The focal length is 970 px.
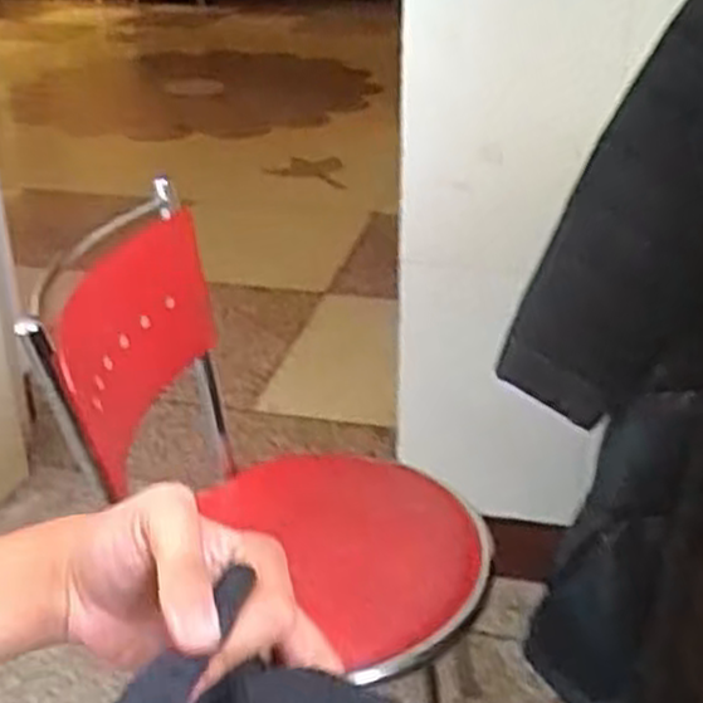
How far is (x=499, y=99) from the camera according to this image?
121.6 cm

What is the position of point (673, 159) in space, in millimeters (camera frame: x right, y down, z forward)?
(285, -171, 843)

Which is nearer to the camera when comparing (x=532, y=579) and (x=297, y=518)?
(x=297, y=518)

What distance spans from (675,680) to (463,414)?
516 mm

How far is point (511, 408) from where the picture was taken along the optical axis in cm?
143.6

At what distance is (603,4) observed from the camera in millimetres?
1128

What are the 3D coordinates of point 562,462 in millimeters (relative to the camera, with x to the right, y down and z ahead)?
(315, 163, 1453)

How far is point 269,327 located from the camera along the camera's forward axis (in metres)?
2.281

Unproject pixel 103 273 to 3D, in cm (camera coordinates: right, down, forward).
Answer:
(-27.1, -8.7, 106.9)

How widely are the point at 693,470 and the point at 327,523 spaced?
0.400 m

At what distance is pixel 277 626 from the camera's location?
37.0 cm

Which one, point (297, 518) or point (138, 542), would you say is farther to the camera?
point (297, 518)

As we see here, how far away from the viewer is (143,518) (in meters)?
0.389

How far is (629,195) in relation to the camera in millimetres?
877

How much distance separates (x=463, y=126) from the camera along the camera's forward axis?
1.240m

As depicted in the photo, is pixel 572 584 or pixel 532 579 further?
pixel 532 579

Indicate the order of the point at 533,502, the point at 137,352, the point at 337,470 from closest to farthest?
1. the point at 137,352
2. the point at 337,470
3. the point at 533,502

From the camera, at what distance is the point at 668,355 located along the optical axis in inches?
36.99

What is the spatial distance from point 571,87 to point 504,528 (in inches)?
27.12

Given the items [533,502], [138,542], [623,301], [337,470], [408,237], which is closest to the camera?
[138,542]

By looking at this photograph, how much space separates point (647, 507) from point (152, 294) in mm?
571

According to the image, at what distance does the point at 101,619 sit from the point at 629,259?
0.640 m

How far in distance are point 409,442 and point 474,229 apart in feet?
1.181
